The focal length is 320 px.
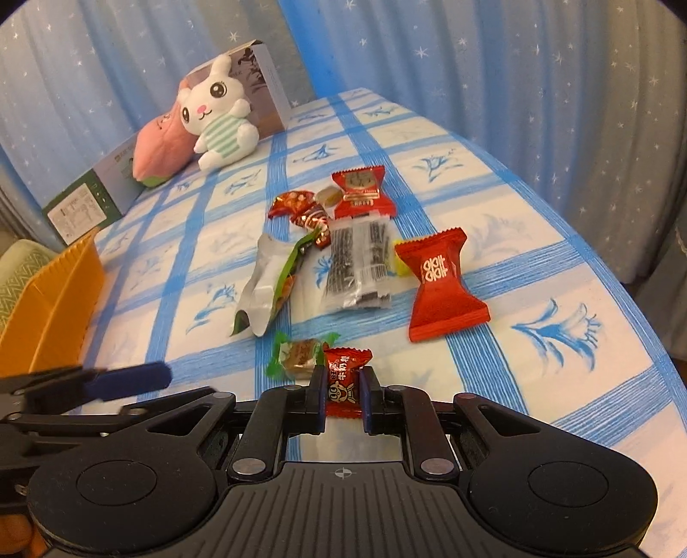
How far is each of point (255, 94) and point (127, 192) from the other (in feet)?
1.11

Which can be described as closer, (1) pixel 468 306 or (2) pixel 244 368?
(1) pixel 468 306

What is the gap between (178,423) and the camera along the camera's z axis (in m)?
0.07

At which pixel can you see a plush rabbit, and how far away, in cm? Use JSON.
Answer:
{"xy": [219, 115], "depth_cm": 42.4}

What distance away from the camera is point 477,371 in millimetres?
161

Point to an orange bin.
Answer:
[52, 304]

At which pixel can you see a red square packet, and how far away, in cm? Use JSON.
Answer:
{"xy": [363, 192], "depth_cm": 26.6}

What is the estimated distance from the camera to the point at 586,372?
0.14 meters

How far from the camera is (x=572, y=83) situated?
0.52 m

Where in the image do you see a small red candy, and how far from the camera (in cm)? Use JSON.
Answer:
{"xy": [343, 378], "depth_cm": 12.8}

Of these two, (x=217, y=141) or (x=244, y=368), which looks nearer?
(x=244, y=368)

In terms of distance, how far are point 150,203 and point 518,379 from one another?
0.62 meters

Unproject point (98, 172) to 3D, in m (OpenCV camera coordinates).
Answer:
(-0.469, -0.240, 0.453)

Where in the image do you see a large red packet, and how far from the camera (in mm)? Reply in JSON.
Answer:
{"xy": [442, 288], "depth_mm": 174}

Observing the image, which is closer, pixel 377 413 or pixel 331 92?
pixel 377 413

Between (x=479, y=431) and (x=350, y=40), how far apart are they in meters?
0.80

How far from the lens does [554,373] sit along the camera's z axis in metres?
0.14

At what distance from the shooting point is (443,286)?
0.570ft

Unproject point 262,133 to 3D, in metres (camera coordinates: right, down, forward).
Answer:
(-0.145, -0.300, 0.521)

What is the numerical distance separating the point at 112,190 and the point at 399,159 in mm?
550

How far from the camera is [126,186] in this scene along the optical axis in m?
0.54

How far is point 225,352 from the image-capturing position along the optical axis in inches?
8.79

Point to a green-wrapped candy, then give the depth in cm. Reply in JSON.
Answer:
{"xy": [300, 353], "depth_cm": 18.6}
